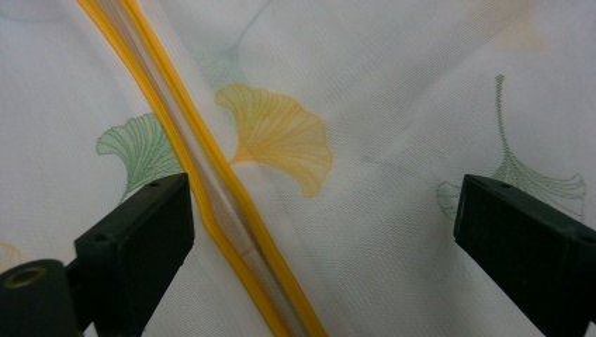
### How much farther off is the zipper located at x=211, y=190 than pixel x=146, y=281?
The gap is 0.053 m.

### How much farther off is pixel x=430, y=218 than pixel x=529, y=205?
The gap is 0.044 m.

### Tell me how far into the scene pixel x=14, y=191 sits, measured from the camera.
About 0.129 m from the camera.

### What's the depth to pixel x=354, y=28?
Roughly 0.125 m from the viewpoint.

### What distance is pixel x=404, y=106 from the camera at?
Around 0.120 m.

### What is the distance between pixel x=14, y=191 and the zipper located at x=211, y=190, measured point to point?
Best guess: 0.086 m.

